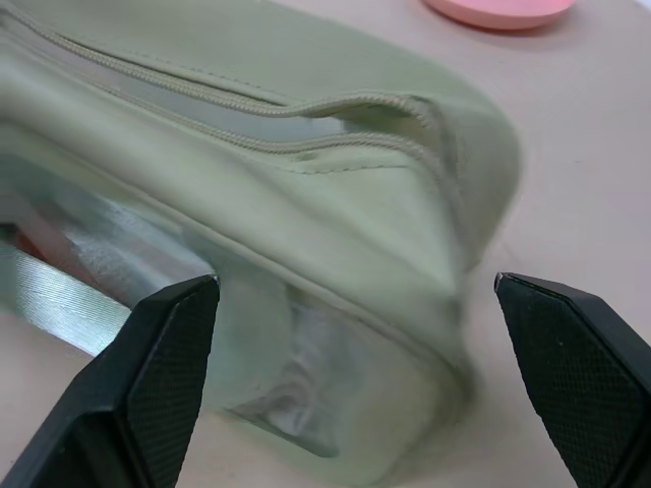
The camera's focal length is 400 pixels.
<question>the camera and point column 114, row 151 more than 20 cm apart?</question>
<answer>No</answer>
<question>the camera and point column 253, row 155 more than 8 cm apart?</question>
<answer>Yes</answer>
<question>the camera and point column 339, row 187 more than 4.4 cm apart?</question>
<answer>Yes</answer>
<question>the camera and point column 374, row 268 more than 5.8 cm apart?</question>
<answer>Yes</answer>
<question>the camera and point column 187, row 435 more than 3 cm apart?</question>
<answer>Yes</answer>
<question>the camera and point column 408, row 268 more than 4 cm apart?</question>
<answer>Yes</answer>
